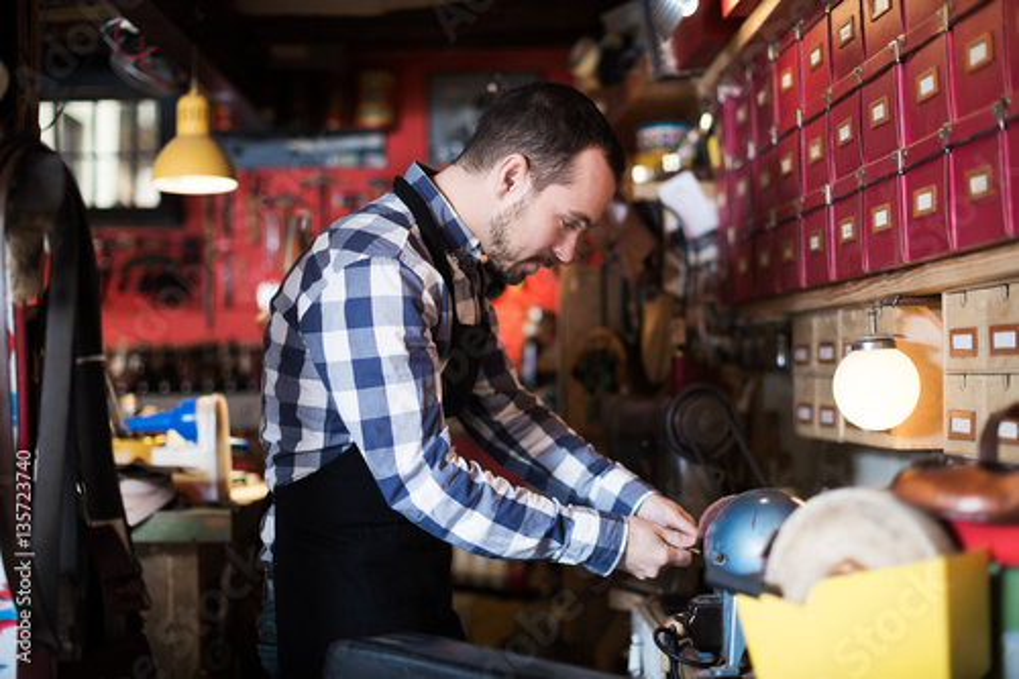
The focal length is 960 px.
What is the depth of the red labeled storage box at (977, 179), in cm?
157.3
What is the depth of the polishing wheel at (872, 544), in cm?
113.6
